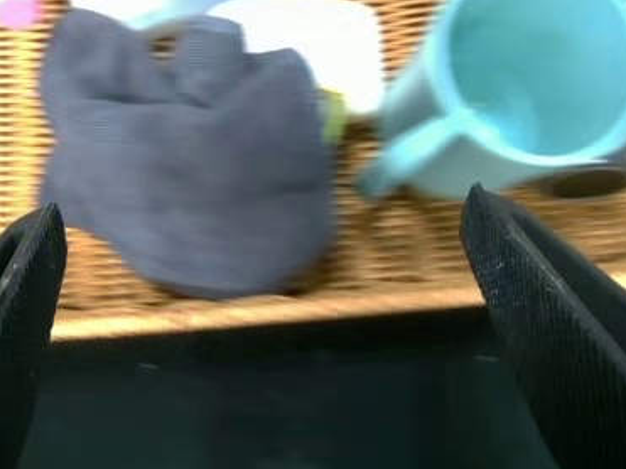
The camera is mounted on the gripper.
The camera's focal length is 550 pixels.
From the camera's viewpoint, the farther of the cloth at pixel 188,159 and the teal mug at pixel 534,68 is the teal mug.
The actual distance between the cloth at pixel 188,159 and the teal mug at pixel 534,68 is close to 16.3 cm.
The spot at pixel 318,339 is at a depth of 28.3 cm.
